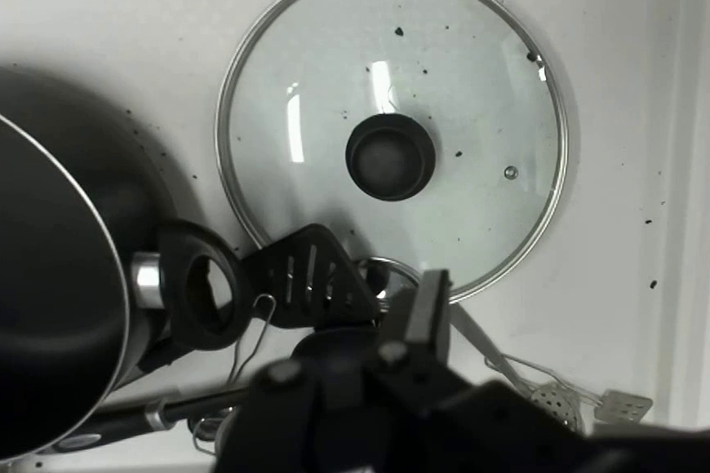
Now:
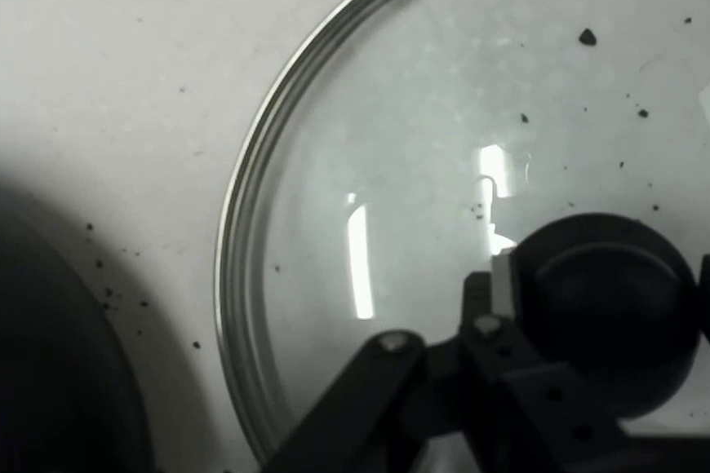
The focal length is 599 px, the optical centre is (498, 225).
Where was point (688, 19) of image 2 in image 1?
[447, 27]
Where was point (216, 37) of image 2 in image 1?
[199, 11]
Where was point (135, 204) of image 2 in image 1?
[155, 100]
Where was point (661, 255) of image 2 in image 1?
[419, 142]
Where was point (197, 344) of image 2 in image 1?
[195, 176]
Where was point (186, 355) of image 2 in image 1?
[189, 182]
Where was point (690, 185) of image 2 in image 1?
[447, 107]
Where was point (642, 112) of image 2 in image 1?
[424, 71]
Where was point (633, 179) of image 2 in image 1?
[421, 103]
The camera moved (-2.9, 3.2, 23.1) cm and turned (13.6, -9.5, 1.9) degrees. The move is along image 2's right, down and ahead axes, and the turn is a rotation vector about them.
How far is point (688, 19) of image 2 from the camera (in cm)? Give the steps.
Match in image 1: (447, 27)
Lens distortion: small
Without the rotation = (447, 27) rotated by (-13.6, 9.5, -1.9) degrees = (543, 176)
Disparity in y = 176 - 19 = 157 px
Pixels from centre = 176 - 225 = -49 px
Depth = (focal length × move down - pixels from centre × move ahead) / disparity = (599 × 3.2 - (-49) × 23.1) / 157 = (1916.8 - (-1131.9)) / 157 = 3048.7 / 157 = 19.4 cm
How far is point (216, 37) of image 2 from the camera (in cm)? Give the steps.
Match in image 1: (199, 11)
Lens distortion: small
Without the rotation = (199, 11) rotated by (-13.6, 9.5, -1.9) degrees = (322, 177)
Disparity in y = 177 - 37 = 140 px
Pixels from centre = 177 - 225 = -48 px
Depth = (focal length × move down - pixels from centre × move ahead) / disparity = (599 × 3.2 - (-48) × 23.1) / 140 = (1916.8 - (-1108.8)) / 140 = 3025.6 / 140 = 21.6 cm
